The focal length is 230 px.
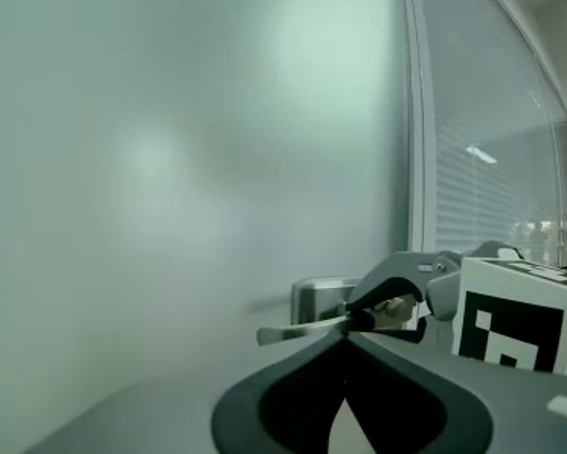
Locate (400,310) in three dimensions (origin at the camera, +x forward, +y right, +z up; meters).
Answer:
(0.203, 0.114, -0.085)

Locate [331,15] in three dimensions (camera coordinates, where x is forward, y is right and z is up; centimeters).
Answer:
(28.9, 5.7, 34.1)

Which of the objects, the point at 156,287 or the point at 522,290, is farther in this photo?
the point at 156,287

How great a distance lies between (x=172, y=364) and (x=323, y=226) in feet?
0.825

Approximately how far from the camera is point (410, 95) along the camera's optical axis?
0.308 m

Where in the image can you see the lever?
(313, 329)

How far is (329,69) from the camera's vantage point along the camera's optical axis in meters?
0.290

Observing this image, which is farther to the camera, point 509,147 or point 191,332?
point 509,147

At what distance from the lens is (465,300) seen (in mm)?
90

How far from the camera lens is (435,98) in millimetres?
318

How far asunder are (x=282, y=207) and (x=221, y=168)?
8.3 cm

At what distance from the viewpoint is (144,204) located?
24.1 cm

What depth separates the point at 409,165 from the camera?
1.046 ft

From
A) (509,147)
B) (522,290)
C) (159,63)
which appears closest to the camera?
(522,290)

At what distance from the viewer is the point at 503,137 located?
1.345 feet

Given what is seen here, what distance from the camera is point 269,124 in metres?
0.272

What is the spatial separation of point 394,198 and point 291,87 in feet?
0.711

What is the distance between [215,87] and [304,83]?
114 mm
